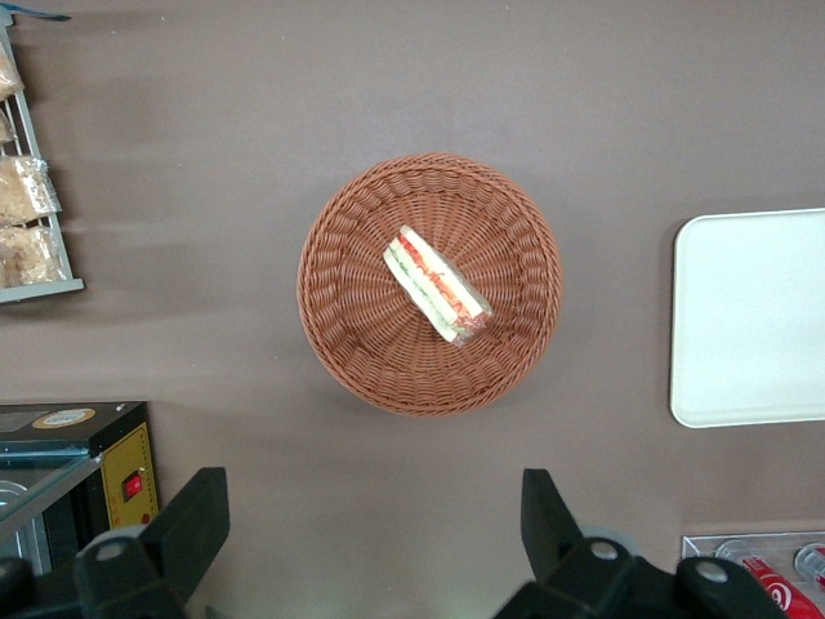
In the photo, is the basket at (370, 335) further right or further left than the tray at (749, 280)? left
Would the basket at (370, 335) be too wide for fingers opened to 0.2 m? Answer yes or no. yes
